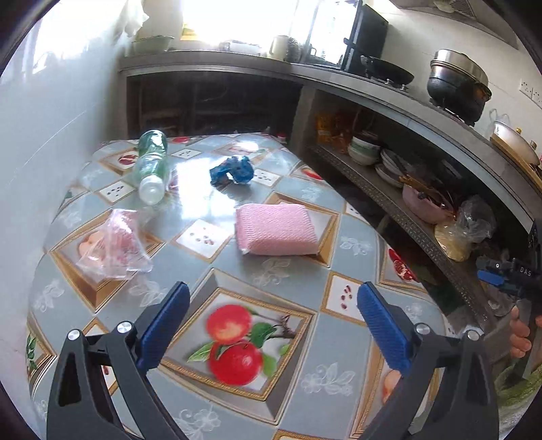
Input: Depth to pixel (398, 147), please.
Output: Around 103.6 centimetres.
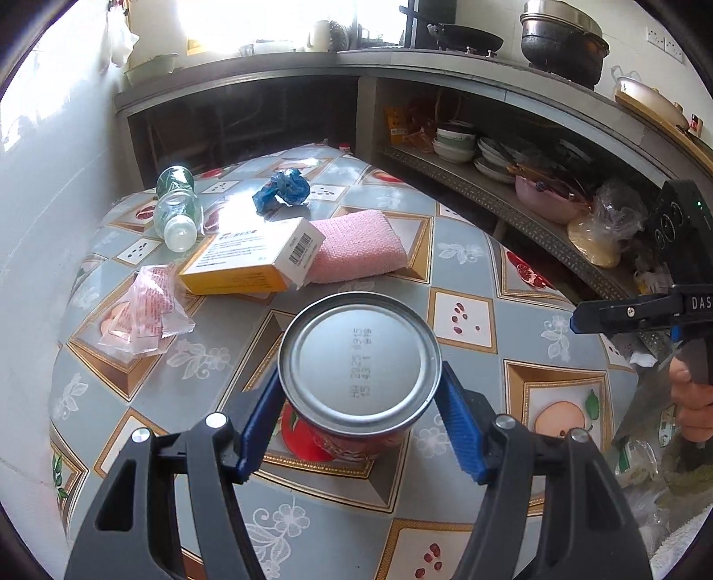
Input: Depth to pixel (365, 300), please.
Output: Around 11.2 centimetres.
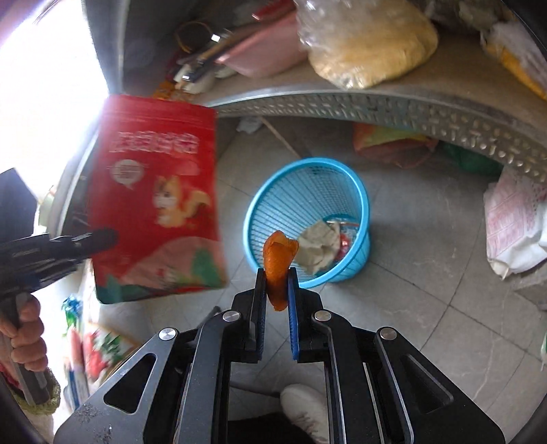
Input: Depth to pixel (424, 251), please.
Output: Around 39.5 centimetres.
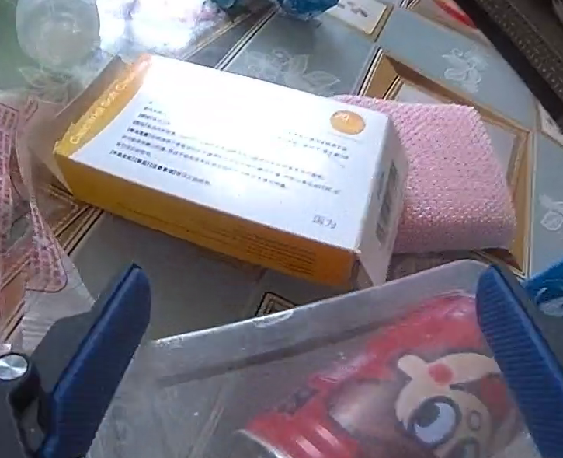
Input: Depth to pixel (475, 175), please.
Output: Around 22.7 centimetres.
